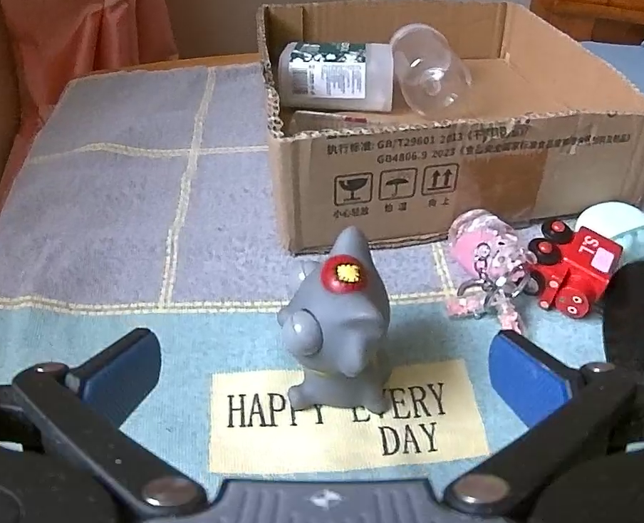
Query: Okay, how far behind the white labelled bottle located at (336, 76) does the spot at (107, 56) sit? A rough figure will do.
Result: The front-to-back separation from the white labelled bottle located at (336, 76) back to the spot at (107, 56) is 281 mm.
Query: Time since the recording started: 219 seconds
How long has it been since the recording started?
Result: It has been 219 seconds since the recording started.
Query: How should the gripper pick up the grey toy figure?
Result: Close the fingers gently around the sides of its body and lift it straight up.
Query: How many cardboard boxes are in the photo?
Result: Just one
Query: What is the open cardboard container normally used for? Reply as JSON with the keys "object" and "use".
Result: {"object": "cardboard box", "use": "storing or shipping goods"}
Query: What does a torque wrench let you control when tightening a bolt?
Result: It lets you control how much turning force is applied to the bolt.
